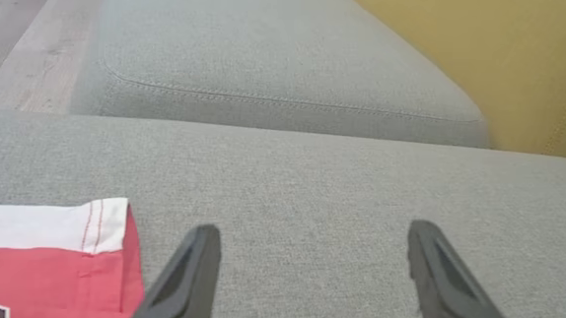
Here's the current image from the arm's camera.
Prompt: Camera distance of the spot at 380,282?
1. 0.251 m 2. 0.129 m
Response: 1

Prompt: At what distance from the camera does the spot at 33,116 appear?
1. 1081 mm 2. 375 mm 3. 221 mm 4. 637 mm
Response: 2

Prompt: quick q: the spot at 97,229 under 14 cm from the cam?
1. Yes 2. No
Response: 2

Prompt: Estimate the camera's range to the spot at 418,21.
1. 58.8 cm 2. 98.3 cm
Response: 2

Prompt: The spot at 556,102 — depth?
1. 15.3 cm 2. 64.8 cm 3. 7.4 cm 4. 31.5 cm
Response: 2

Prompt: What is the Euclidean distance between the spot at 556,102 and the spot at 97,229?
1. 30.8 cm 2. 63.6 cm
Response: 2

